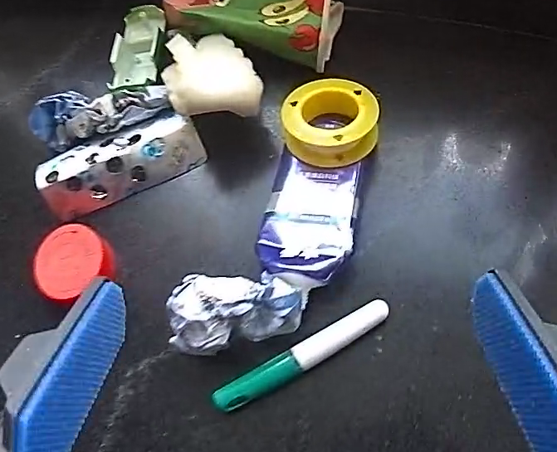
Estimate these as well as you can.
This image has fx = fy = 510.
Point [456, 40] sits 32.3cm from the camera.
Seen from the camera, point [261, 7] lies at a depth of 31.7cm.
Of point [14, 319] and point [259, 321], the lower depth value goes to point [259, 321].
Along the camera's viewing axis, point [163, 198] is 30.8cm out.
Point [141, 277] has a depth from the camera of 28.8cm.
